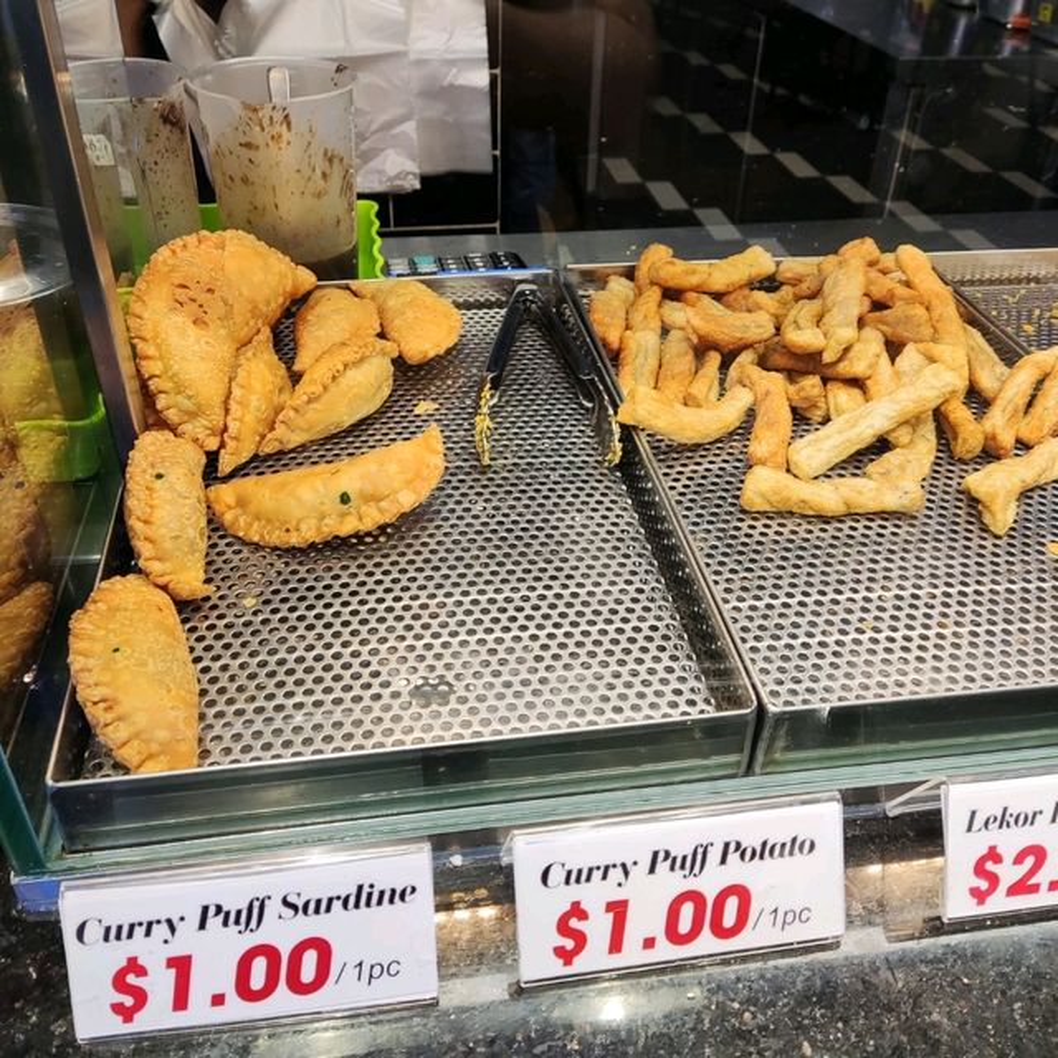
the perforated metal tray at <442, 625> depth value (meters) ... 0.721
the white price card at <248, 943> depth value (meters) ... 0.638
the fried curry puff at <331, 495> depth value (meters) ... 0.761
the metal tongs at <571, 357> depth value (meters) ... 0.902
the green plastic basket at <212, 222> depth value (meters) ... 1.016
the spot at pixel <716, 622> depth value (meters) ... 0.708
